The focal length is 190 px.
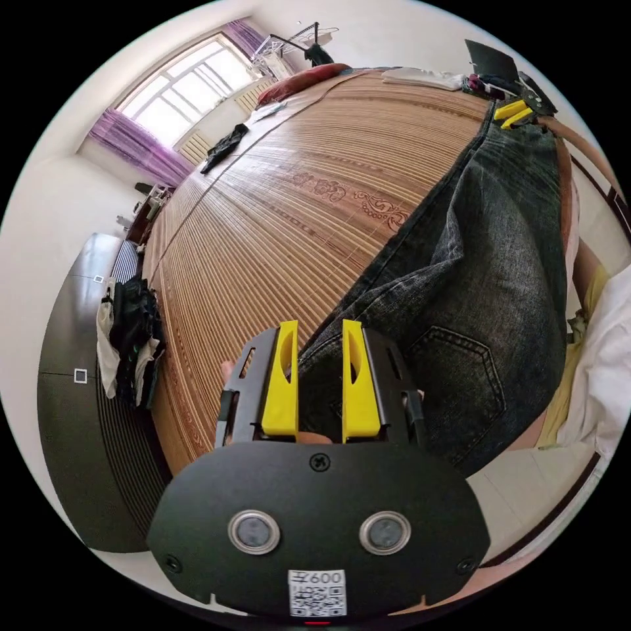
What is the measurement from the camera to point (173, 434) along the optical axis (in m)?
0.499

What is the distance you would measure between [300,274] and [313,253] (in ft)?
0.173

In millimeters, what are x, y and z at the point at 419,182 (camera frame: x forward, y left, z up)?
(302, -220, 303)

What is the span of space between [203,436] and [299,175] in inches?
31.84

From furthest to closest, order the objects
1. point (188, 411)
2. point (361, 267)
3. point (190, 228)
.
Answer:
point (190, 228)
point (188, 411)
point (361, 267)

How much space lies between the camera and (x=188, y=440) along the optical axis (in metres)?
0.441

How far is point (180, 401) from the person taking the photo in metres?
0.484

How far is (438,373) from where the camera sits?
22.8cm

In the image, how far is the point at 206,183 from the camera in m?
0.797

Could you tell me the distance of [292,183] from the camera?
1.507 ft

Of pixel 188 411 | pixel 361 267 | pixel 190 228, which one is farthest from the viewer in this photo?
pixel 190 228

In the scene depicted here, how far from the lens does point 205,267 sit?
551mm

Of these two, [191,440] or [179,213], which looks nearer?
[191,440]

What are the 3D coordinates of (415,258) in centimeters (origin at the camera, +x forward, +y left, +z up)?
(27.6, -16.4, 10.5)

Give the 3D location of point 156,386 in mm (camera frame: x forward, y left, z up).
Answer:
(611, 726, -295)

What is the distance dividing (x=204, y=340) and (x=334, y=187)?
53.7cm

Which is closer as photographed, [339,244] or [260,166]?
[339,244]

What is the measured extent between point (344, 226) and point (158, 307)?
2.901 feet

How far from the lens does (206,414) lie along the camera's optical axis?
0.415 meters

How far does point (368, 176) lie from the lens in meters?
0.356

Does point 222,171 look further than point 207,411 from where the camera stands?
Yes

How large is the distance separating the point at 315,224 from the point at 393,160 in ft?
0.891

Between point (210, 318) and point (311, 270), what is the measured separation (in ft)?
1.078
